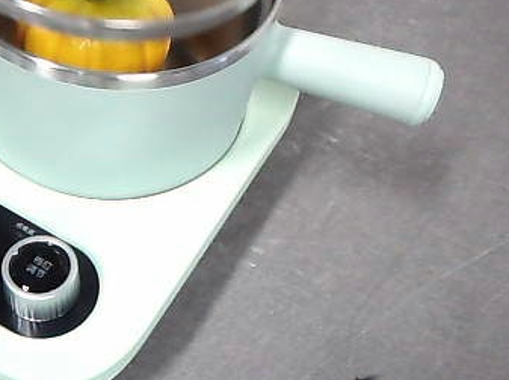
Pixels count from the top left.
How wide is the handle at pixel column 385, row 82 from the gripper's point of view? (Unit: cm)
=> 2.8 cm
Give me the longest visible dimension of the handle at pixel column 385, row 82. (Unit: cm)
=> 7.7 cm
